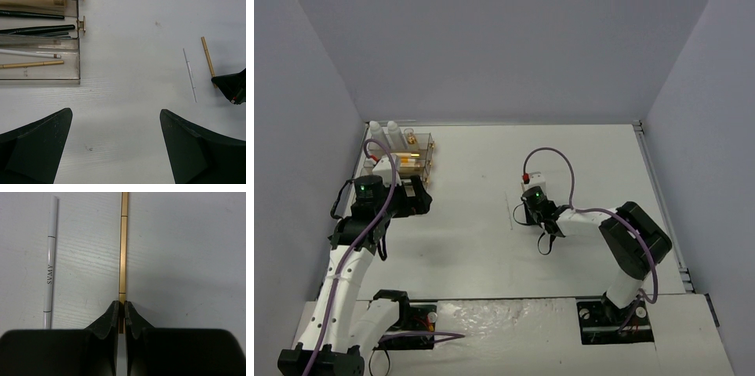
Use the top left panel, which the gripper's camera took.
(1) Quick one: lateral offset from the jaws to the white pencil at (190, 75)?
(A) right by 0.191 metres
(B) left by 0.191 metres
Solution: (A) right by 0.191 metres
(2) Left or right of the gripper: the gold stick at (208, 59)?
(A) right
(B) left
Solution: (A) right
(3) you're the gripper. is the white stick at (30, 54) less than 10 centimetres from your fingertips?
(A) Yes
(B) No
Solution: (B) No
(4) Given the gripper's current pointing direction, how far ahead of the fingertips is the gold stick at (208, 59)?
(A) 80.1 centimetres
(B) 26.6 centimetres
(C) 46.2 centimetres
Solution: (B) 26.6 centimetres
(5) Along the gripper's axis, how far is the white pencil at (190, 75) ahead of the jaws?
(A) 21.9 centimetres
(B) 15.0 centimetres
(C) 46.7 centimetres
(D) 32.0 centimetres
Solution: (A) 21.9 centimetres
